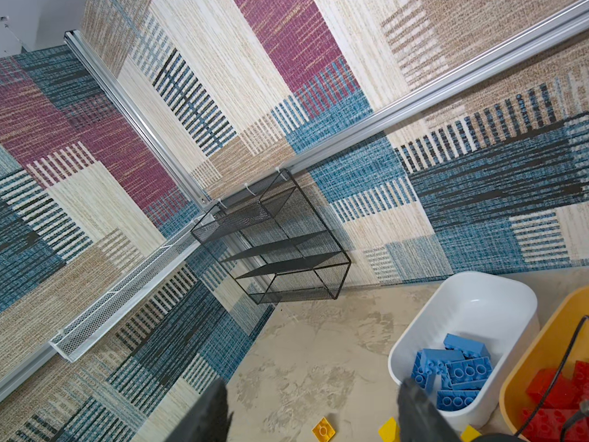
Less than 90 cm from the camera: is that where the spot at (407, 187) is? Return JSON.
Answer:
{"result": true}
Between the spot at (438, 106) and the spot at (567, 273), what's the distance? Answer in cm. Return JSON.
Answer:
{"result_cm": 37}
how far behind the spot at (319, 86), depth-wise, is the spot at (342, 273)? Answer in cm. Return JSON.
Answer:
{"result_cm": 20}
